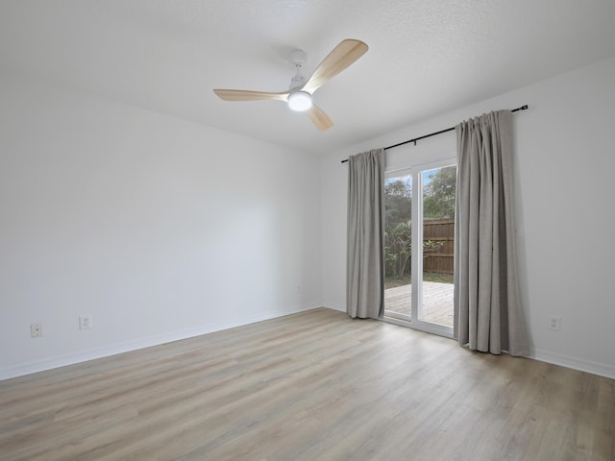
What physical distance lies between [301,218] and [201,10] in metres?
3.13

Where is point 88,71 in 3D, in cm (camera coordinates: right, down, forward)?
(-188, -137, 240)

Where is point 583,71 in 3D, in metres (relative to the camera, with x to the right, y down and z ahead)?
(2.39, -1.37, 2.40)

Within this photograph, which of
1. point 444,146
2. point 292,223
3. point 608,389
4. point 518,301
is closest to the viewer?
point 608,389

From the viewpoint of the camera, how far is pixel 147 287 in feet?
10.1

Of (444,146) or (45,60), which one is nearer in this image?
(45,60)

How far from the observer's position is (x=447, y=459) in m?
1.44

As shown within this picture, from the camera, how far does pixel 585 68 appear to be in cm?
239

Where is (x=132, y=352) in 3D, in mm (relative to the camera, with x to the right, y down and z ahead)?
(-1811, 1265, 2873)

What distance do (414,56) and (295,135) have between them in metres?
2.00

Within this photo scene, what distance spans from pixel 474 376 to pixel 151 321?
3.21 metres

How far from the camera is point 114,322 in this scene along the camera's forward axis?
9.36ft

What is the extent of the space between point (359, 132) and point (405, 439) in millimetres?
3401

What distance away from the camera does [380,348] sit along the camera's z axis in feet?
9.62

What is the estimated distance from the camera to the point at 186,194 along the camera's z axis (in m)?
3.38

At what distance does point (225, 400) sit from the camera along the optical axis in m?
2.01

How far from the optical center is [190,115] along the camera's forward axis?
10.7ft

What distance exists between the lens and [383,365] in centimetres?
254

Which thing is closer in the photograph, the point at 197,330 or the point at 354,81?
the point at 354,81

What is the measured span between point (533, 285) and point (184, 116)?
13.5ft

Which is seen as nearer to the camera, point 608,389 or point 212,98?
point 608,389

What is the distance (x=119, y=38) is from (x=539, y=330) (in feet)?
14.1

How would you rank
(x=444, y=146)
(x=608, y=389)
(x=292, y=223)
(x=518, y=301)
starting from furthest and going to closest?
(x=292, y=223) → (x=444, y=146) → (x=518, y=301) → (x=608, y=389)
